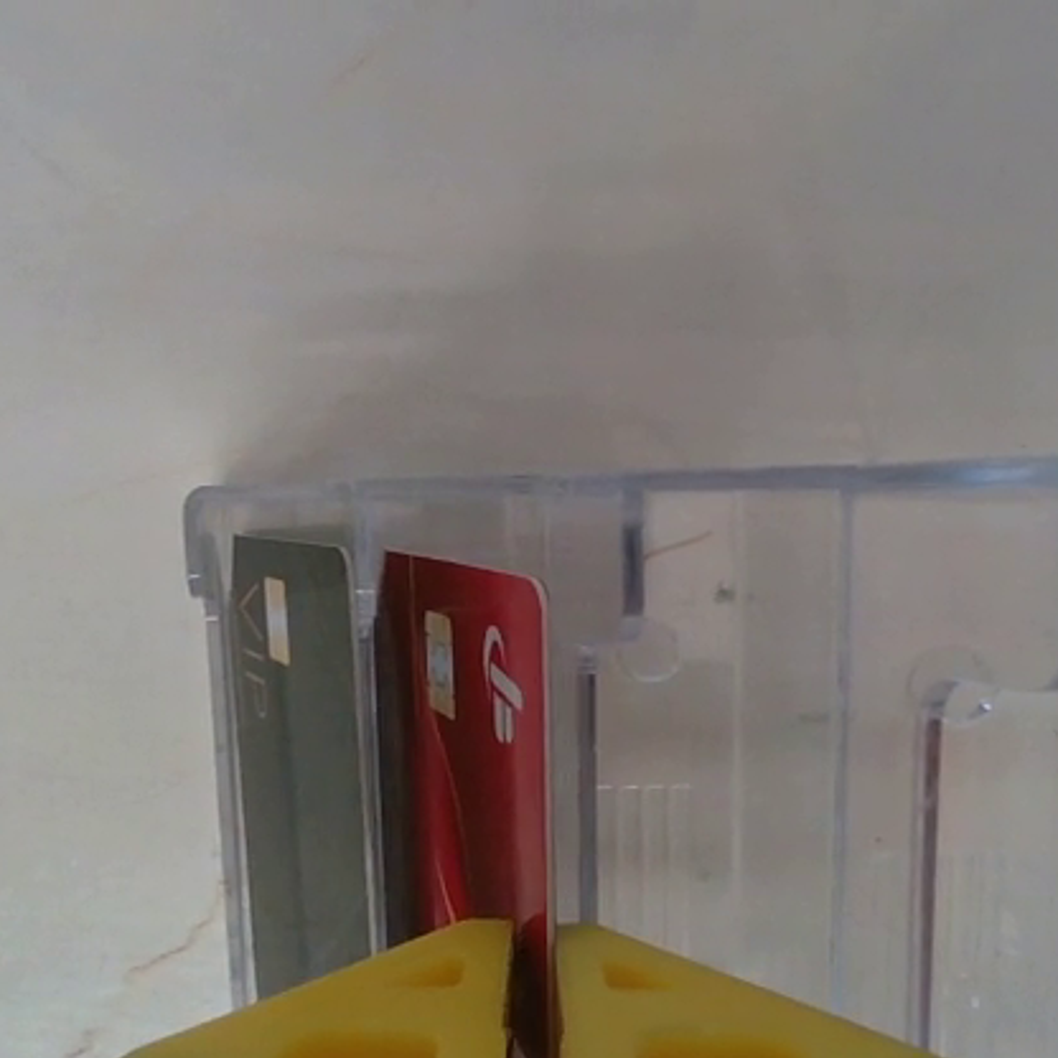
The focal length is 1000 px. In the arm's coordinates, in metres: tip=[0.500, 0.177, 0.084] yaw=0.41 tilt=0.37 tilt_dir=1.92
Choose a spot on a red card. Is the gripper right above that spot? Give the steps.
Red card: pixel (469, 761)
Spot straight below the gripper: (523, 782)
Error right in the image ≈ -0.006 m
Error up in the image ≈ 0.018 m
Image right, in the arm's axes = (cos(yaw), sin(yaw)) = (cos(0.41), sin(0.41)) = (0.917, 0.399)
Image up, in the arm's axes = (-sin(yaw), cos(yaw)) = (-0.399, 0.917)
Move = error right * image right + error up * image up = -0.006 * (0.917, 0.399) + 0.018 * (-0.399, 0.917) = (-0.013, 0.014) m
Goal = tip + move = (0.500, 0.177) + (-0.013, 0.014) = (0.487, 0.191) m
Distance to move = sqrt((-0.013)^2 + 0.014^2) = 0.019 m
Lined up (within 0.02 m)? 0.019 < 0.02, so yes
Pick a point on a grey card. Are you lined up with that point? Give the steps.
Grey card: pixel (298, 761)
Spot straight below the gripper: (523, 782)
Error right in the image ≈ -0.030 m
Error up in the image ≈ 0.010 m
Image right, in the arm's axes = (cos(yaw), sin(yaw)) = (cos(0.41), sin(0.41)) = (0.917, 0.399)
Image up, in the arm's axes = (-sin(yaw), cos(yaw)) = (-0.399, 0.917)
Move = error right * image right + error up * image up = -0.030 * (0.917, 0.399) + 0.010 * (-0.399, 0.917) = (-0.032, -0.003) m
Goal = tip + move = (0.500, 0.177) + (-0.032, -0.003) = (0.468, 0.174) m
Distance to move = sqrt((-0.032)^2 + (-0.003)^2) = 0.032 m
Lined up (within 0.02 m)? 0.032 >= 0.02, so no
